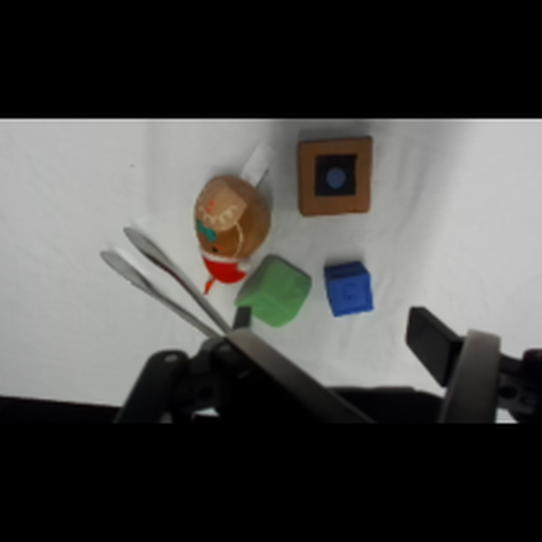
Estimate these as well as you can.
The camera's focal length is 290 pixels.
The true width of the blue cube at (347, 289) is 5.9 centimeters.
